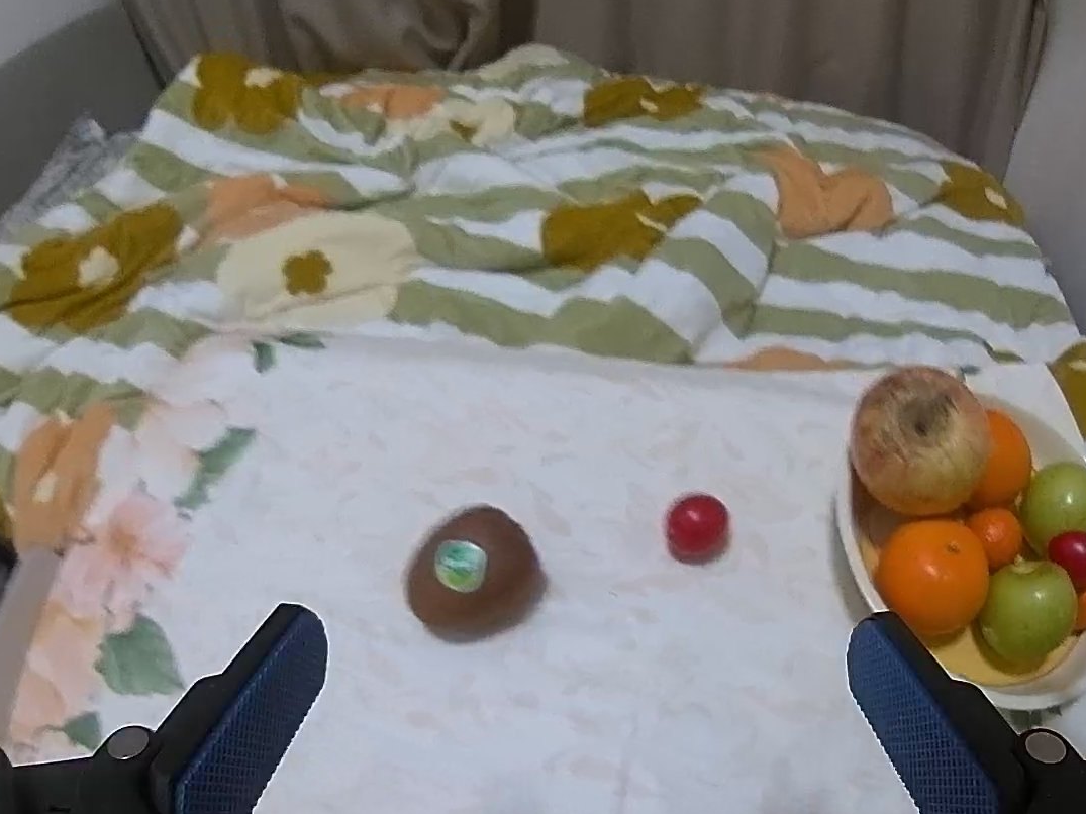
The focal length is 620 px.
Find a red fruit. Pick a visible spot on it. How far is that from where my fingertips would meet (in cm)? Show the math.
Where the fingertips would meet: pixel (589, 595), depth ~ 13.1 cm
Red fruit: pixel (697, 524), depth ~ 28.9 cm
Ahead = object depth - fingertip depth = 28.9 - 13.1 = 15.8 cm
Right of the fingertips ~ 5.1 cm
Down from the fingertips ~ 0.9 cm
Straight-line distance = sqrt(ahead**2 + right**2 + down**2) = sqrt(15.8**2 + 5.1**2 + 0.9**2) = 16.6 cm
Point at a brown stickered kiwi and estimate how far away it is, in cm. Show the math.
Position in the image: (473, 580)
Opposite edges: (409, 606), (532, 545)
Apparent span = sqrt((532 - 409)**2 + (606 - 545)**2) = 137 px
True span ~ 6.2 cm
Distance from the camera = focal length * true span / apparent span = 620 * 6.2 / 137 = 28.1 cm
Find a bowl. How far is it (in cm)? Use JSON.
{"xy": [1079, 662], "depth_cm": 23.3}
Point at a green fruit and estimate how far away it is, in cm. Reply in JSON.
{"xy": [1028, 611], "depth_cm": 22.7}
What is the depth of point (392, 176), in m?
0.860
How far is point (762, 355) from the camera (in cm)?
62.9
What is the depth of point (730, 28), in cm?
112.0
